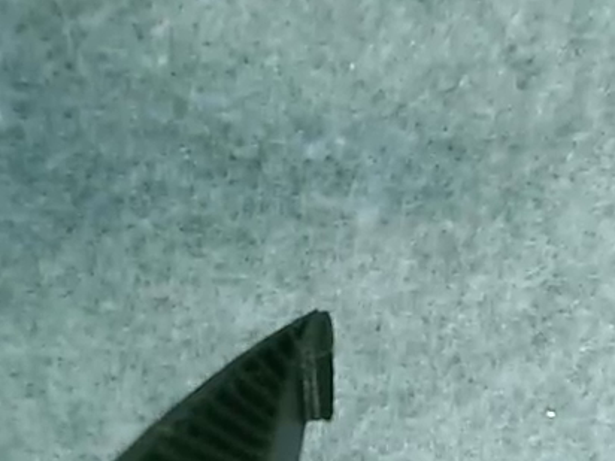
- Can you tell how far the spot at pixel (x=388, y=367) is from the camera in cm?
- about 17.2 centimetres
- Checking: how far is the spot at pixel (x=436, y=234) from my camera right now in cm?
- about 16.7 centimetres
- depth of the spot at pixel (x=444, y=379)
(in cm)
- about 17.2 centimetres
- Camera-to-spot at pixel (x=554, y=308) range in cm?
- about 16.7 centimetres
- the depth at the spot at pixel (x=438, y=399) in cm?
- about 17.3 centimetres
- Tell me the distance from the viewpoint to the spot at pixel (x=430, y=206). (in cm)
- about 16.6 centimetres
